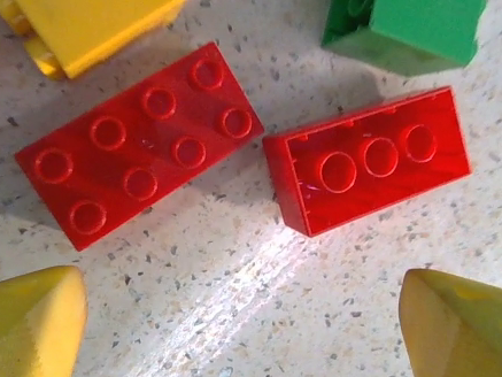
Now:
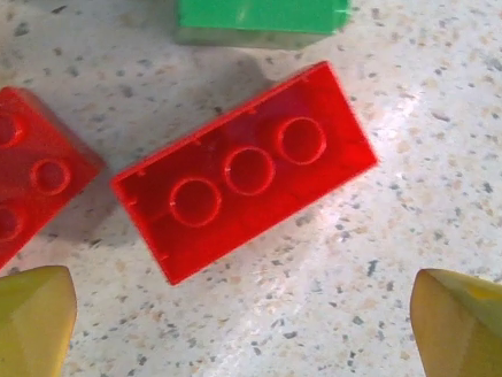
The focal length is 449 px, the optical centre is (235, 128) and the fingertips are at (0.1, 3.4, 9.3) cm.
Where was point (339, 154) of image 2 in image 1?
[440, 162]
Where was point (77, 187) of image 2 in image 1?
[247, 139]
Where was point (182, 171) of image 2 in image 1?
[332, 145]
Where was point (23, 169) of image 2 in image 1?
[212, 112]
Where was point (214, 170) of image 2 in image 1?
[354, 150]
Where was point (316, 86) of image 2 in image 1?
[438, 105]
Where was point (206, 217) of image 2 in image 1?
[342, 187]
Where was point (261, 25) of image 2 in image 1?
[421, 45]
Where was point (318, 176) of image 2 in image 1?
[424, 175]
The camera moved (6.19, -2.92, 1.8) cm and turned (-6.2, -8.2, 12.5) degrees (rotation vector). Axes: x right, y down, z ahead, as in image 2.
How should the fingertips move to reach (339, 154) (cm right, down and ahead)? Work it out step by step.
Match in image 1: (440, 162)
Lens distortion: small
Corrected for the turn = (440, 162) rotated by (6.2, 8.2, -12.5) degrees = (521, 58)
Parallax in x = 521 - 339 = 182 px
Pixels from centre = 521 - 235 = 286 px
Depth = (focal length · move right - pixels from centre · move ahead) / parallax = (449 · 6.19 - 286 · 1.8) / 182 = (2779.31 - 514.8) / 182 = 2264.51 / 182 = 12.4 cm
Right of the camera = (x - centre x) · depth / focal length = (339 - 235) · 12.4 / 449 = 2.9 cm
Down from the camera = (y - centre y) · depth / focal length = (154 - 128) · 12.4 / 449 = 0.7 cm
Offset = (right, down, depth) - fingertips = (2.9, 0.7, 12.4) - (0.1, 3.4, 9.3) = (2.8, -2.7, 3.1) cm
Between the fingers? no
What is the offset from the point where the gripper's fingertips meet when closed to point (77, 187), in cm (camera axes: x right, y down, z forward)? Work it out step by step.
Match in image 1: (247, 139)
Lens distortion: small
Corrected for the turn = (247, 139) rotated by (6.2, 8.2, -12.5) degrees = (309, 80)
Parallax in x = 309 - 77 = 232 px
Pixels from centre = 309 - 235 = 74 px
Depth = (focal length · move right - pixels from centre · move ahead) / parallax = (449 · 6.19 - 74 · 1.8) / 232 = (2779.31 - 133.2) / 232 = 2646.11 / 232 = 11.4 cm
Right of the camera = (x - centre x) · depth / focal length = (77 - 235) · 11.4 / 449 = -4.0 cm
Down from the camera = (y - centre y) · depth / focal length = (187 - 128) · 11.4 / 449 = 1.5 cm
Offset = (right, down, depth) - fingertips = (-4.0, 1.5, 11.4) - (0.1, 3.4, 9.3) = (-4.1, -1.9, 2.1) cm
Between the fingers? no
